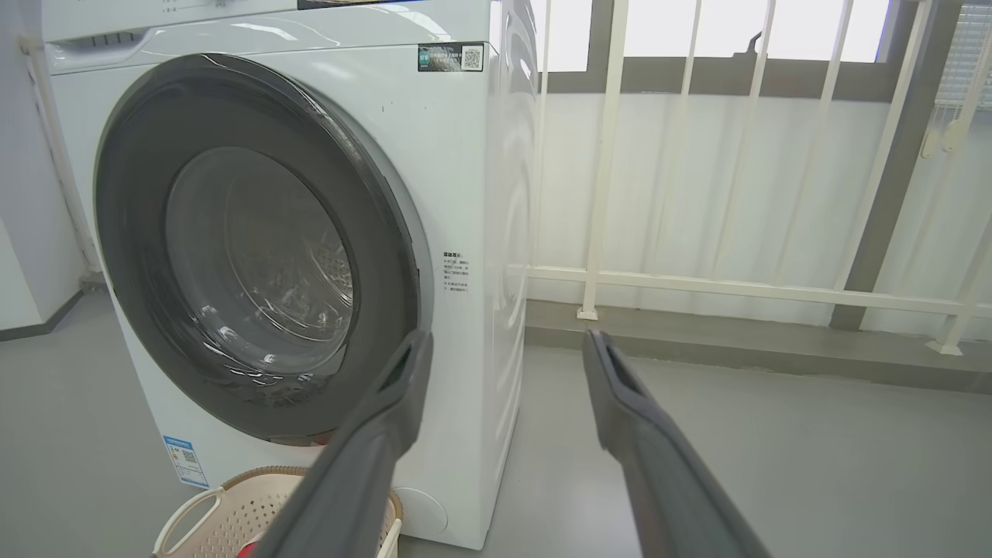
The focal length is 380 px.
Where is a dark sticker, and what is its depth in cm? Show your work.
Location: (449, 56)
Edges: (418, 56), (483, 56)
Apparent span = 483 − 418 = 65 px
Actual span ≈ 6.5 cm
Distance from the camera = focal length × actual span ÷ apparent span = 380 × 6.5 ÷ 65 = 38.0 cm
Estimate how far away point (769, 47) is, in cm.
100.1
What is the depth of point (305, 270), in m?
0.522
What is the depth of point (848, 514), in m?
0.647
